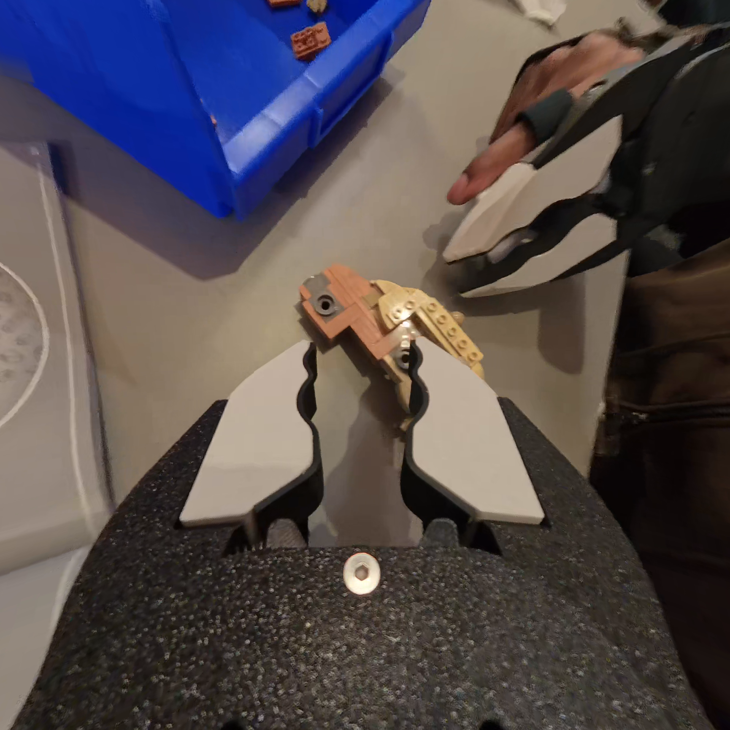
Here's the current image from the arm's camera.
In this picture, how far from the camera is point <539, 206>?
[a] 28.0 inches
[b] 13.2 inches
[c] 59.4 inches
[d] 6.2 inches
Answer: d
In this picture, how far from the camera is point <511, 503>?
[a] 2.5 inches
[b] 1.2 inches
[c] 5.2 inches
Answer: a
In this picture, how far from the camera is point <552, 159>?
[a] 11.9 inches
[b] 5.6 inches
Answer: b
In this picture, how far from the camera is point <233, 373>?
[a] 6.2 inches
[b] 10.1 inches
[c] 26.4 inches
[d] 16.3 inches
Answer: a
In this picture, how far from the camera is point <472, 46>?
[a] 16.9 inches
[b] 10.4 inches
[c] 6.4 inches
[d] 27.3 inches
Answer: b
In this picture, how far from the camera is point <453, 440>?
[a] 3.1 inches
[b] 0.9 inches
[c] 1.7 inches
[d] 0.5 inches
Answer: a
